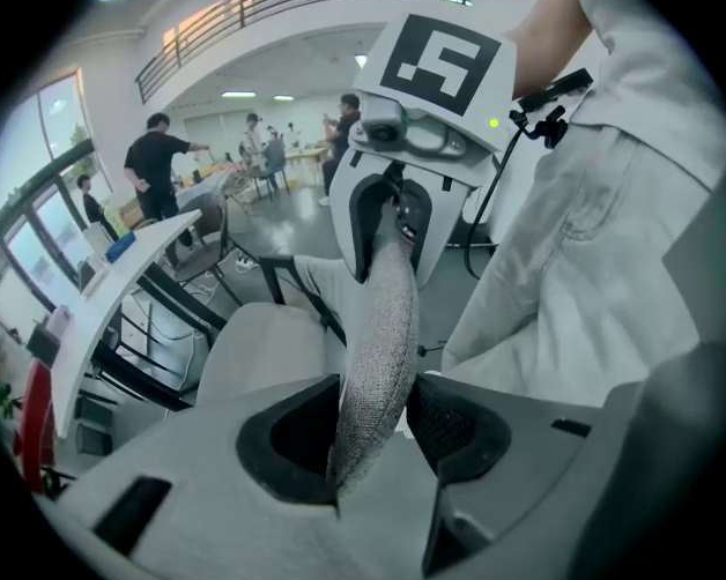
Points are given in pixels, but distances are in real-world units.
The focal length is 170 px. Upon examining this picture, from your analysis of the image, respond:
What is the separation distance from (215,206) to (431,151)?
138.6cm

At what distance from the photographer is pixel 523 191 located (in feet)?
2.86

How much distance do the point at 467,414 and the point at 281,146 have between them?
128.50 inches

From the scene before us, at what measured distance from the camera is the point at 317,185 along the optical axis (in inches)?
110.83

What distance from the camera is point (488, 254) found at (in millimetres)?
1458

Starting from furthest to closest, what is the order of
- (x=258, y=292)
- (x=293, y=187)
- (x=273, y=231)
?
(x=293, y=187) → (x=273, y=231) → (x=258, y=292)

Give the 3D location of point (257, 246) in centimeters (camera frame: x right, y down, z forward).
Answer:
(-115.1, -46.8, 172.2)

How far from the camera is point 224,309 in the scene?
120.8 centimetres

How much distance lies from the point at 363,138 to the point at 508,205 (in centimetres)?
161.9

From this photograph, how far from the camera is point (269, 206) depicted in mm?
2351

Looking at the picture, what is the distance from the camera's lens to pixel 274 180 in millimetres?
2591

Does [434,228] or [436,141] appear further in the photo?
[434,228]

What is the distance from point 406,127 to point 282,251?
1797mm

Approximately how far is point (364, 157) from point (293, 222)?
7.224 feet

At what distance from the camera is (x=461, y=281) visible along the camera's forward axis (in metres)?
1.28

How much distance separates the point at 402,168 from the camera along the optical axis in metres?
0.11

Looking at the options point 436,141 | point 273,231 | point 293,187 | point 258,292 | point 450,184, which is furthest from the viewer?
point 293,187

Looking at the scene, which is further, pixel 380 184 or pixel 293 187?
pixel 293 187

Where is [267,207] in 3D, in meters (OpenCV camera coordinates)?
(-1.453, -1.247, 2.337)

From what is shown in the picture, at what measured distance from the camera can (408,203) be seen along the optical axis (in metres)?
1.41

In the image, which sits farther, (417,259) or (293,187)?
(293,187)

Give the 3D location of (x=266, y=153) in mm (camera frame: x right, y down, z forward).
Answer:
(-1507, -2103, 2103)

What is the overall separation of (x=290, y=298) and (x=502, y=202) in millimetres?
1890
